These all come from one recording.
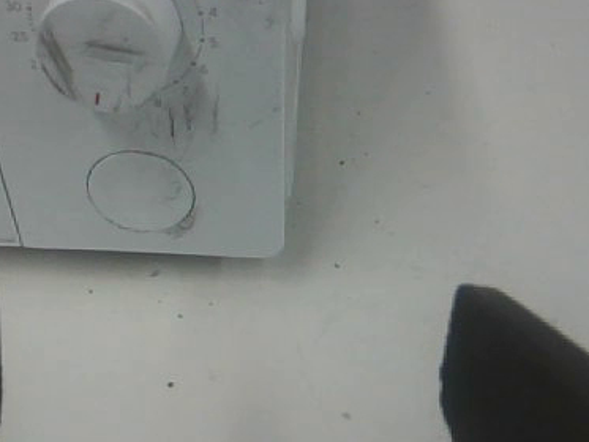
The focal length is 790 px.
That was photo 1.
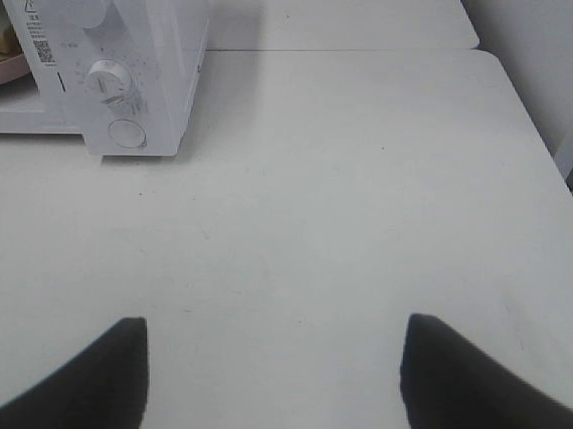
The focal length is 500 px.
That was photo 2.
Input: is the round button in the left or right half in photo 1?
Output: Left.
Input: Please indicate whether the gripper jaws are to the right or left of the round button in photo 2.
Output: Right.
